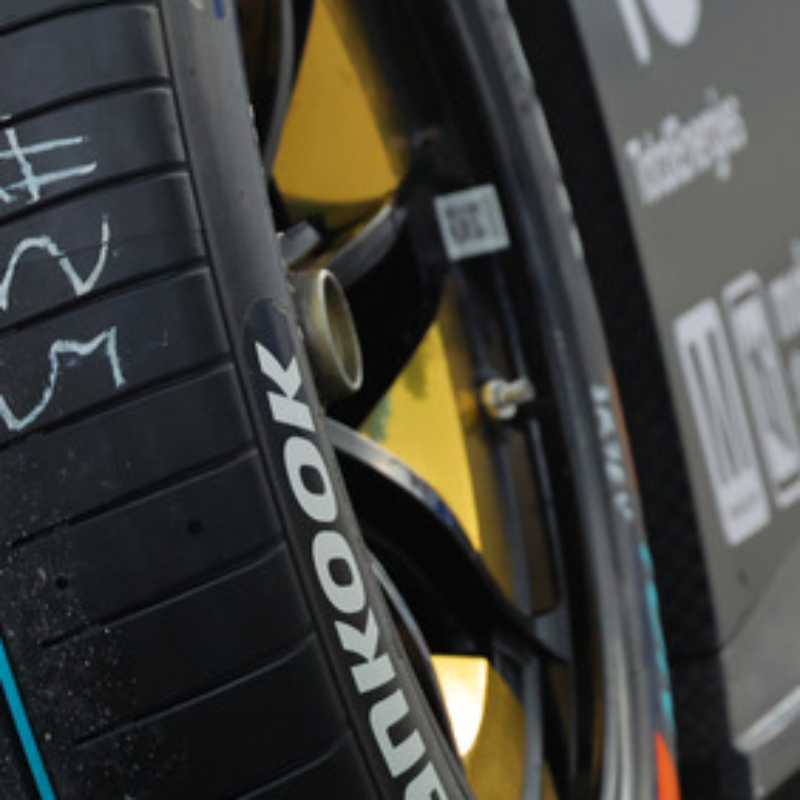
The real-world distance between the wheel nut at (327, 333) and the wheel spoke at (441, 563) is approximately 17.4 centimeters.
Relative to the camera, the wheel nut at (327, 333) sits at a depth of 149.8 centimeters.
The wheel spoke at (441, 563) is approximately 3.3 centimeters in width.
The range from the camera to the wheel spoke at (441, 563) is 163.6 centimeters.
